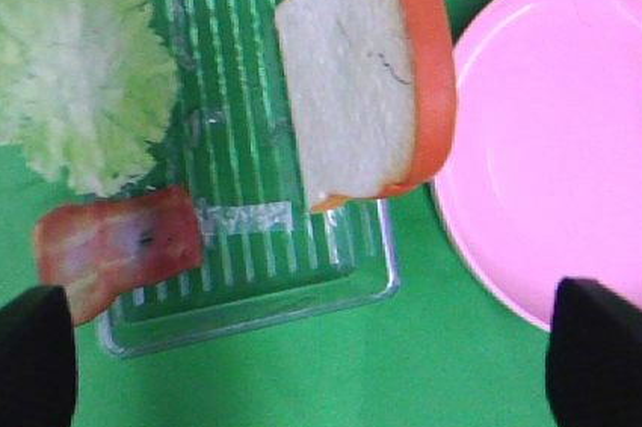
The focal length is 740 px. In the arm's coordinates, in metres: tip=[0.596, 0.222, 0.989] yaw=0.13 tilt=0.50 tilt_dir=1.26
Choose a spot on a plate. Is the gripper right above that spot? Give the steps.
Plate: pixel (617, 157)
Spot straight below the gripper: (180, 245)
Offset right in the image ≈ 0.246 m
Offset up in the image ≈ 0.051 m
Image right, in the arm's axes = (cos(yaw), sin(yaw)) = (cos(0.13), sin(0.13)) = (0.992, 0.130)
Image up, in the arm's axes = (-sin(yaw), cos(yaw)) = (-0.130, 0.992)
Move = offset right × image right + offset up × image up = 0.246 × (0.992, 0.130) + 0.051 × (-0.130, 0.992) = (0.237, 0.083) m
Target = tip + move = (0.596, 0.222) + (0.237, 0.083) = (0.833, 0.305) m
Length of the move = √(0.237² + 0.083²) = 0.251 m
Lined up (within 0.02 m)? 0.251 ≥ 0.02, so no
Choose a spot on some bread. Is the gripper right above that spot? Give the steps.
Bread: pixel (364, 29)
Spot straight below the gripper: (180, 245)
Offset right in the image ≈ 0.061 m
Offset up in the image ≈ 0.090 m
Image right, in the arm's axes = (cos(yaw), sin(yaw)) = (cos(0.13), sin(0.13)) = (0.992, 0.130)
Image up, in the arm's axes = (-sin(yaw), cos(yaw)) = (-0.130, 0.992)
Move = offset right × image right + offset up × image up = 0.061 × (0.992, 0.130) + 0.090 × (-0.130, 0.992) = (0.049, 0.097) m
Target = tip + move = (0.596, 0.222) + (0.049, 0.097) = (0.645, 0.319) m
Length of the move = √(0.049² + 0.097²) = 0.109 m
Lined up (within 0.02 m)? 0.109 ≥ 0.02, so no
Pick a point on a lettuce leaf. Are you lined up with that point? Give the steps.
Lettuce leaf: pixel (68, 77)
Spot straight below the gripper: (180, 245)
Offset right in the image ≈ -0.052 m
Offset up in the image ≈ 0.071 m
Image right, in the arm's axes = (cos(yaw), sin(yaw)) = (cos(0.13), sin(0.13)) = (0.992, 0.130)
Image up, in the arm's axes = (-sin(yaw), cos(yaw)) = (-0.130, 0.992)
Move = offset right × image right + offset up × image up = -0.052 × (0.992, 0.130) + 0.071 × (-0.130, 0.992) = (-0.061, 0.064) m
Target = tip + move = (0.596, 0.222) + (-0.061, 0.064) = (0.535, 0.286) m
Length of the move = √((-0.061)² + 0.064²) = 0.088 m
Lined up (within 0.02 m)? 0.088 ≥ 0.02, so no
